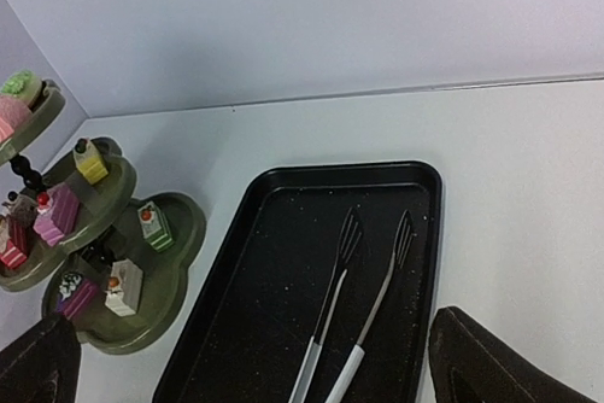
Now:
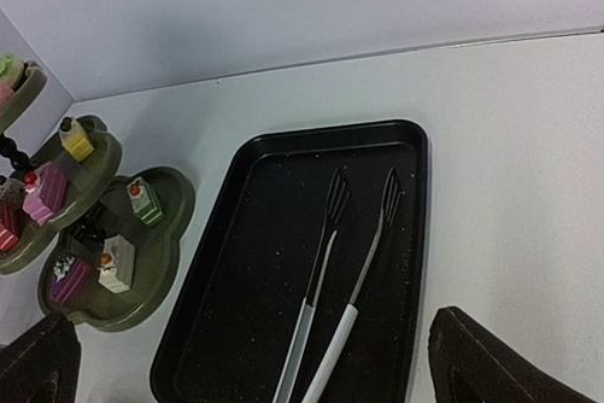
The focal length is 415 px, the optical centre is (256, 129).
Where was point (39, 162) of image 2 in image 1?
[51, 181]
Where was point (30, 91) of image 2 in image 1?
[48, 113]
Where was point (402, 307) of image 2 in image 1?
[407, 349]
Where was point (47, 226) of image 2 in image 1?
[58, 248]
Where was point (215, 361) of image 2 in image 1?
[218, 391]
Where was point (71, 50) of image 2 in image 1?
[88, 66]
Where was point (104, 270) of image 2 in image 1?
[111, 294]
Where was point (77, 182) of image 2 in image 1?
[90, 205]
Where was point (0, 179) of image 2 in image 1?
[11, 195]
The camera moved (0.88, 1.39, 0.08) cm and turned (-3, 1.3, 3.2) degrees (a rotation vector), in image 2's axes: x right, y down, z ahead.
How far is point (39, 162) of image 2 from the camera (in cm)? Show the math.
Same point in image 1: (51, 181)
Lens distortion: too large to triangulate
Depth by eye ~ 52.9 cm
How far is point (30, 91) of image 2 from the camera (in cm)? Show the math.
Same point in image 1: (48, 113)
Lens distortion: too large to triangulate
Depth by eye ~ 36.1 cm
